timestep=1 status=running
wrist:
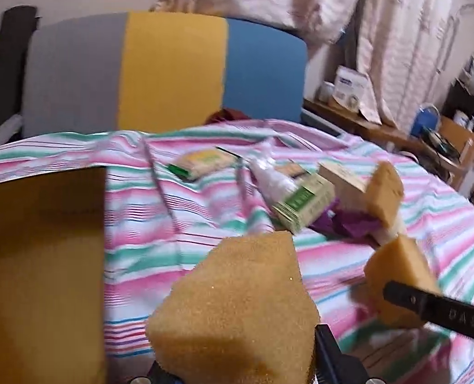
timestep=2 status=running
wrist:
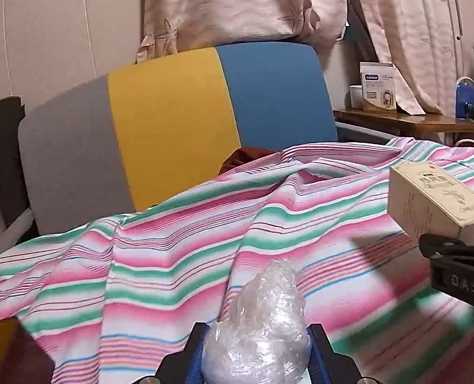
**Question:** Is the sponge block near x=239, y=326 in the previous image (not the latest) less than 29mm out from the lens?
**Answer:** no

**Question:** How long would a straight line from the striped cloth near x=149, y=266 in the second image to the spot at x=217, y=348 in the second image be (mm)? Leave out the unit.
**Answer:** 203

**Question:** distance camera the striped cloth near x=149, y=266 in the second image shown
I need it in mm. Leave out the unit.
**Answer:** 282

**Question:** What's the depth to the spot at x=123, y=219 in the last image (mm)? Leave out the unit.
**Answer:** 388

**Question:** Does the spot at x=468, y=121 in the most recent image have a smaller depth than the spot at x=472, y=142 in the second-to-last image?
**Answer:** yes

